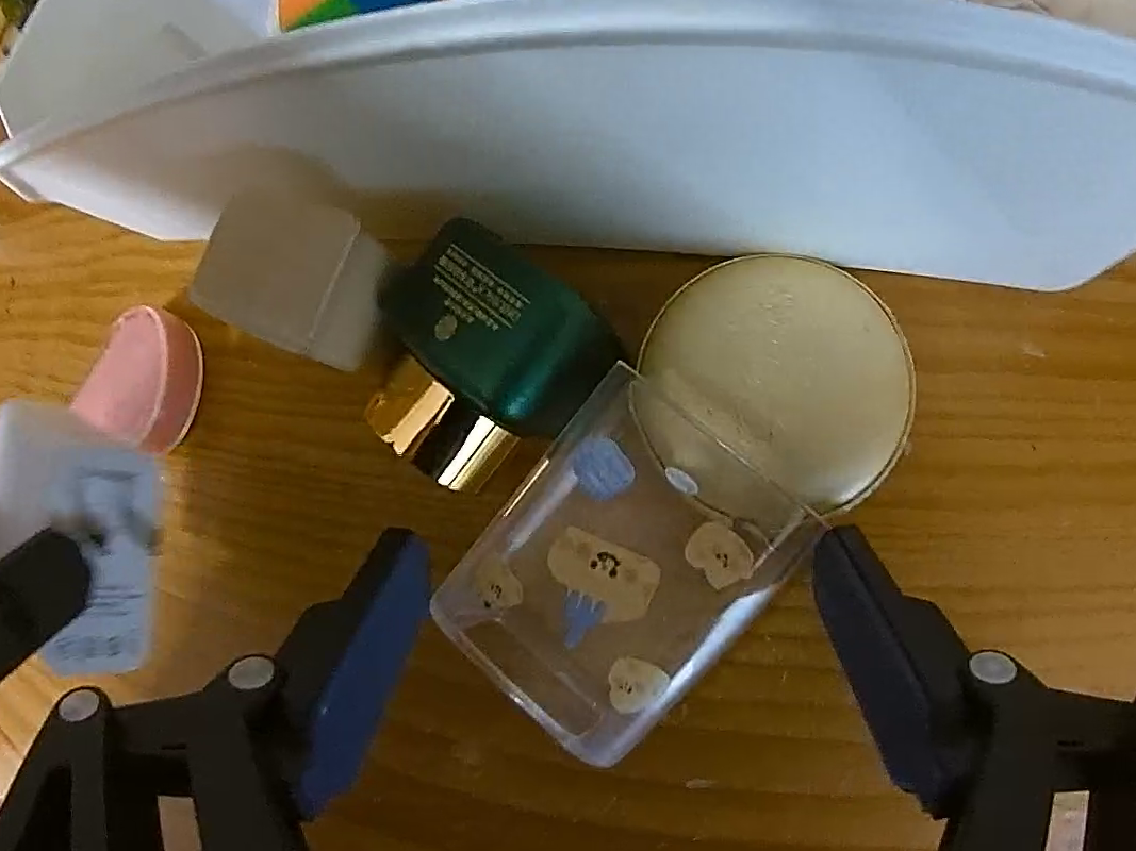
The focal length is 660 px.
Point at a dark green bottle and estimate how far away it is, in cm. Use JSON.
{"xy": [497, 336], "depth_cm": 10.9}
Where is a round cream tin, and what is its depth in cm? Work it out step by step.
Position in the image: (785, 379)
Edge pixels: (686, 284), (905, 447)
Apparent size = sqrt((905 - 686)^2 + (447 - 284)^2) = 273 px
Actual size ≈ 5.2 cm
Depth = focal length * actual size / apparent size = 660 * 5.2 / 273 = 12.6 cm
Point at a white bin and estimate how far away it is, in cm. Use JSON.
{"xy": [721, 134], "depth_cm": 8.4}
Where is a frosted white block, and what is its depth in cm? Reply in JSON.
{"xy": [290, 272], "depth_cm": 10.1}
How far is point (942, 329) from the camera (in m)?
0.129
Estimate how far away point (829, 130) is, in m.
0.078
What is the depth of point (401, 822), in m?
0.129
